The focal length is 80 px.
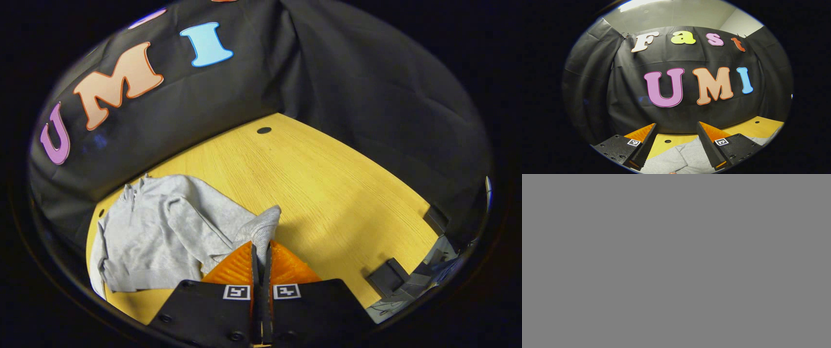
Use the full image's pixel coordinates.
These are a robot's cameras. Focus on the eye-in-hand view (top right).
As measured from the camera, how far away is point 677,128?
56.9cm

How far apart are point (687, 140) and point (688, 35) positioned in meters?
1.12

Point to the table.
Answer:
(755,128)

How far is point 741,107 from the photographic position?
0.48 meters

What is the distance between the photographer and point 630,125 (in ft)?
1.77

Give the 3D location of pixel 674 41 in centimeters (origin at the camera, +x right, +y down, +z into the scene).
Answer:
(-1.9, -50.8, 65.8)

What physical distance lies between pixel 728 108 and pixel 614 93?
39.88 inches

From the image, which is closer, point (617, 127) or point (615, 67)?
point (617, 127)

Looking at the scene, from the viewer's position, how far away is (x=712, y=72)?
1.927ft

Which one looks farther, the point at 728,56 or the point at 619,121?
the point at 728,56

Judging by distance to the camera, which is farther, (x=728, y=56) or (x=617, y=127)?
(x=728, y=56)

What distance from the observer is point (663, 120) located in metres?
0.58

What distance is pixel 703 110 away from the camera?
0.56 metres

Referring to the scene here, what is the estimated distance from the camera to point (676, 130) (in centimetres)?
57.1

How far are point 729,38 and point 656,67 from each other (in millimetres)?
995

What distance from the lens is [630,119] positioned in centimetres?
55.5

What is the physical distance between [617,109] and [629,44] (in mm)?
833

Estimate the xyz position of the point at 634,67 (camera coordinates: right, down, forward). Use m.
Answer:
(-0.386, -0.202, 0.630)
